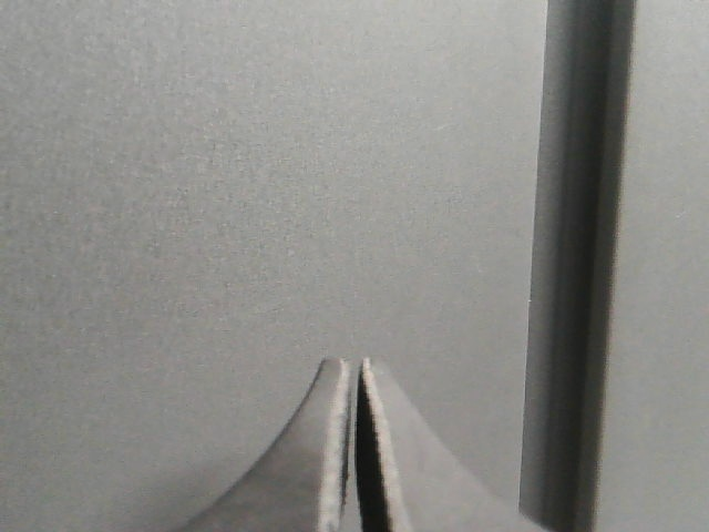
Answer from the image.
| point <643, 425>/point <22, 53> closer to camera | Point <22, 53>. |
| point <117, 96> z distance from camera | 22.1 cm. |
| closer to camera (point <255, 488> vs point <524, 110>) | Point <255, 488>. |
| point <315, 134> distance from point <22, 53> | 12.2 cm. |
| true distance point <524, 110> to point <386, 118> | 10.3 cm. |
